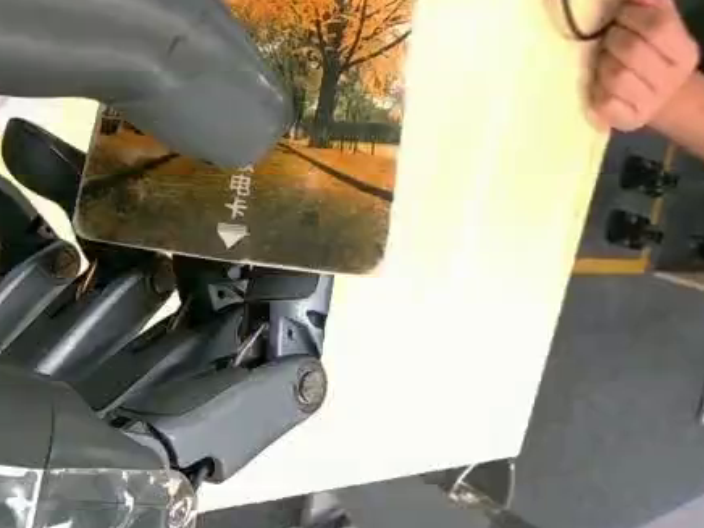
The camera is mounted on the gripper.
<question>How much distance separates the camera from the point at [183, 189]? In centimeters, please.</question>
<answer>12.0 cm</answer>
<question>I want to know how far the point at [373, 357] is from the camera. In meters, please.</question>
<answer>0.441 m</answer>
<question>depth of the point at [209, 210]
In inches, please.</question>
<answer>4.7 in</answer>
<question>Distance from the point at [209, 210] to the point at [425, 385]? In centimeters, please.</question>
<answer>38.2 cm</answer>
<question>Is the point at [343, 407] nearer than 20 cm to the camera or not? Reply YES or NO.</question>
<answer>NO</answer>
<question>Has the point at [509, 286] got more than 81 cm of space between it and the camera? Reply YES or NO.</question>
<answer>NO</answer>
